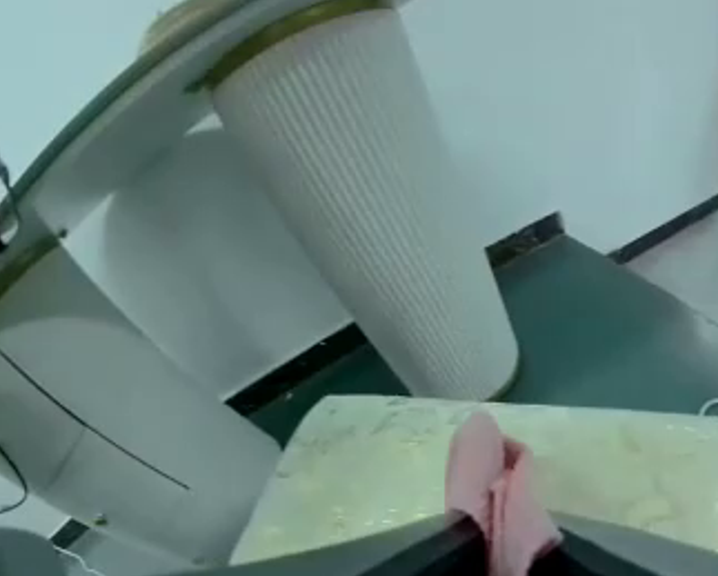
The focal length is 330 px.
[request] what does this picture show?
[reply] a tilted view of a gripper holding a piece of pink cloth over a pale, marbled surface, with a table on white pedestals, one of them ribbed, in front of a pale wall.
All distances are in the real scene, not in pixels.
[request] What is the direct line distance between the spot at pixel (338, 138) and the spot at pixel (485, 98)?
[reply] approx 62.7 centimeters
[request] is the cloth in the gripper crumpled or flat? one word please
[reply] crumpled
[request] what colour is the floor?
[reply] dark green
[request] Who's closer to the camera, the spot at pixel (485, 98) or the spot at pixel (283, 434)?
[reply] The spot at pixel (485, 98) is closest.
